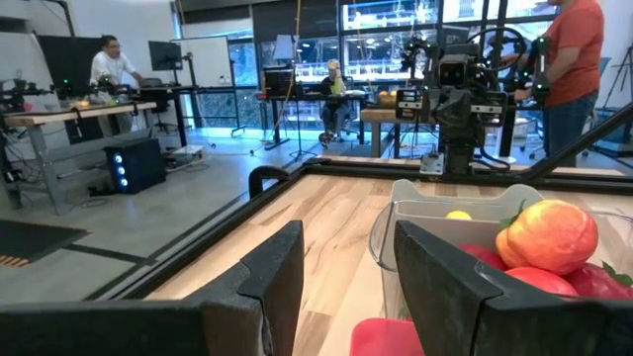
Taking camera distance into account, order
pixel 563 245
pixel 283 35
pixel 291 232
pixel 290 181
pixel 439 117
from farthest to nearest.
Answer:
pixel 283 35 > pixel 290 181 > pixel 439 117 > pixel 563 245 > pixel 291 232

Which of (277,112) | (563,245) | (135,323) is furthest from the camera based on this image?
(277,112)

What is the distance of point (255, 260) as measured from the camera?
0.076 m

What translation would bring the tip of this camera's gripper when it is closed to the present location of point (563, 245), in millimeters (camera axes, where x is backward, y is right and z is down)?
(-158, 195, 35)

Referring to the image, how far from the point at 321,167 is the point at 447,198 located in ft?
1.286

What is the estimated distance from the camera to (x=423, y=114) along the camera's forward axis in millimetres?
570

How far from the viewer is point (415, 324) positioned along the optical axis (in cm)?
8.8

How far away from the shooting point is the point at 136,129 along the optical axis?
3.624 meters

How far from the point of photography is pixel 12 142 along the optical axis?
9.289 ft

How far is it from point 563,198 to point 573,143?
117 millimetres

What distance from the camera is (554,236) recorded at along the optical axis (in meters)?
0.270

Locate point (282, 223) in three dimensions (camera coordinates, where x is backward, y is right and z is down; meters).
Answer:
(-0.563, -0.066, 0.075)

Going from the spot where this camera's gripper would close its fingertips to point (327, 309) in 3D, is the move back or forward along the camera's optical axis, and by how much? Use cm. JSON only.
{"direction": "forward", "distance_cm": 24.3}

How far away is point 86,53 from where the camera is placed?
3.523 m

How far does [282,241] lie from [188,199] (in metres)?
3.262

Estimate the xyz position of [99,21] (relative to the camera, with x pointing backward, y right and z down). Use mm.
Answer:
(-3900, -2715, -1973)

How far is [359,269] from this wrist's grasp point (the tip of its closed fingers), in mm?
329

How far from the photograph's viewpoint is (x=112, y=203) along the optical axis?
305.9 centimetres

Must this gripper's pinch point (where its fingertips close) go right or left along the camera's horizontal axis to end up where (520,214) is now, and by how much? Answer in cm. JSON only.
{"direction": "right", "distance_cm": 18.2}

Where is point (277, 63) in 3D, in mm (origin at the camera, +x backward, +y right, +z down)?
(-4412, -585, -1624)

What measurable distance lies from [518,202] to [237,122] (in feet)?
15.803

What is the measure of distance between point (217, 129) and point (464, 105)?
5.007m

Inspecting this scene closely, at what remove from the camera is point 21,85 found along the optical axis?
262.8 centimetres

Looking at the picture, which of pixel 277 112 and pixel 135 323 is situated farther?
pixel 277 112

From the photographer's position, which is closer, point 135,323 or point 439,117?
point 135,323

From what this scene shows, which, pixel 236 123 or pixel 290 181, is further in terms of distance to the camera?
pixel 236 123

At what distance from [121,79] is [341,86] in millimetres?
2502
